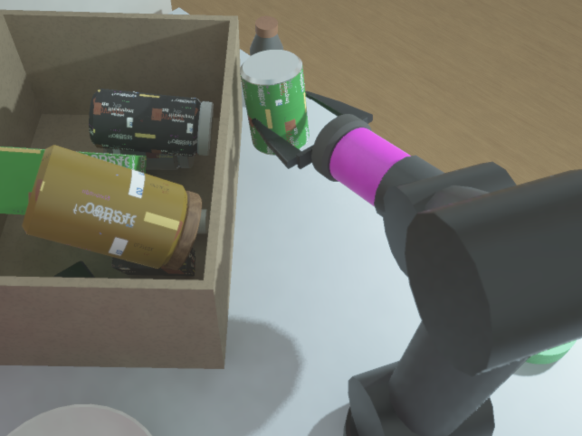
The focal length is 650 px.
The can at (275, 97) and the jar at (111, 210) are 26 cm apart.
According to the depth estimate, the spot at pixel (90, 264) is 79 cm from the camera.
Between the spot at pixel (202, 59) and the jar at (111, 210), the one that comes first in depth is the jar at (111, 210).
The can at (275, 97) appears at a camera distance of 75 cm.
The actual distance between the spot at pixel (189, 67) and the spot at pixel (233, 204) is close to 21 cm.
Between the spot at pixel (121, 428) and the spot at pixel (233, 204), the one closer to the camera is the spot at pixel (121, 428).
